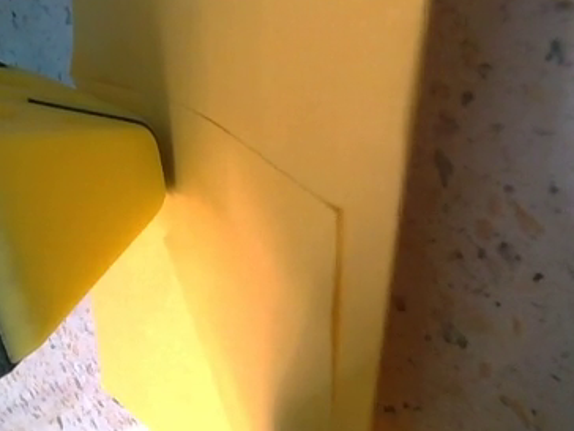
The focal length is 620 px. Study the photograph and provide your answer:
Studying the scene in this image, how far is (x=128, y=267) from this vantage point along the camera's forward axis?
13.5cm

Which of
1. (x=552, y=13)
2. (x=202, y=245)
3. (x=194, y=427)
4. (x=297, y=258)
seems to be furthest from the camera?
(x=194, y=427)

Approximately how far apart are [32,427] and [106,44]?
0.16 metres

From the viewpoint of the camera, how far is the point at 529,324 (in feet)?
0.24

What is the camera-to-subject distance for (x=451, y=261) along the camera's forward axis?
78 millimetres

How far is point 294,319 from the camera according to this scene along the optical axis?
0.09m

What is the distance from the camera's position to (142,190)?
10.5 cm

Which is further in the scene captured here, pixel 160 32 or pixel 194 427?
pixel 194 427

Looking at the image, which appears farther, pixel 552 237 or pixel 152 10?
pixel 152 10

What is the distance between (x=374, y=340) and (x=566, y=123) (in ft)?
0.12

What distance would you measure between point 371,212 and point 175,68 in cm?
4.4

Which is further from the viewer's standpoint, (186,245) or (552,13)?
(186,245)

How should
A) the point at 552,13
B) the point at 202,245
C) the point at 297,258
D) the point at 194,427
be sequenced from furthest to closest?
the point at 194,427 → the point at 202,245 → the point at 297,258 → the point at 552,13

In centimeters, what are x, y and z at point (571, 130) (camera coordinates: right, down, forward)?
(2.9, -0.9, 6.4)

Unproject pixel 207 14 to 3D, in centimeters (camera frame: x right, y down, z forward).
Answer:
(-1.2, -2.9, 9.2)

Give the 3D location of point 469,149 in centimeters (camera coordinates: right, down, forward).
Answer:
(2.1, -0.8, 7.2)

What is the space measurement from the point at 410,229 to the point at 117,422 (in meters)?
0.12

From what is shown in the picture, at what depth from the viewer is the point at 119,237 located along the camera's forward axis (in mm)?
101

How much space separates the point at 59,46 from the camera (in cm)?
13.0

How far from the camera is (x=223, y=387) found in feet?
0.39

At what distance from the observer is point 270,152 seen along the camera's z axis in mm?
88

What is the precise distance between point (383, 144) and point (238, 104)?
0.03m
